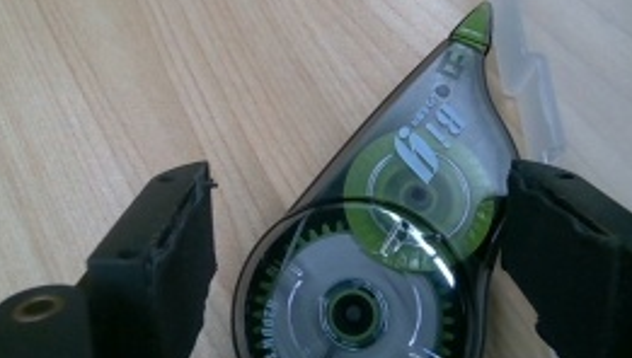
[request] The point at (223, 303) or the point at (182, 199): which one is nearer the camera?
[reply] the point at (182, 199)
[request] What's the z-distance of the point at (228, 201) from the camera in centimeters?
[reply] 12.6 centimetres
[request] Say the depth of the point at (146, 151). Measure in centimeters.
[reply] 13.1 centimetres
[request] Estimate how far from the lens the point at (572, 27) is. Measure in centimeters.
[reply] 13.3 centimetres
